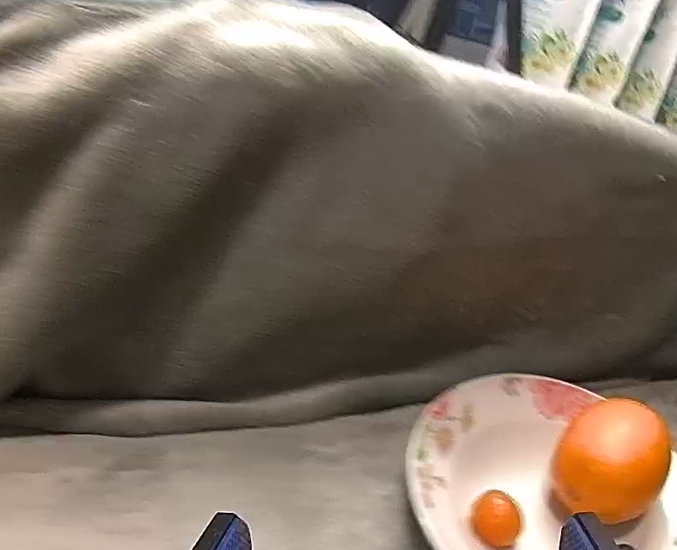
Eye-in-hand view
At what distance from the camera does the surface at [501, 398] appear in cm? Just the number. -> 28.3
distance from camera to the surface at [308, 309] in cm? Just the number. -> 25.6
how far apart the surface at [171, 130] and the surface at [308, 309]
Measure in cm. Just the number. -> 11.0
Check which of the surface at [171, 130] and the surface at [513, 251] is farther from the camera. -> surface at [513, 251]
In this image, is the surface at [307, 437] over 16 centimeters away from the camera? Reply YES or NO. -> YES
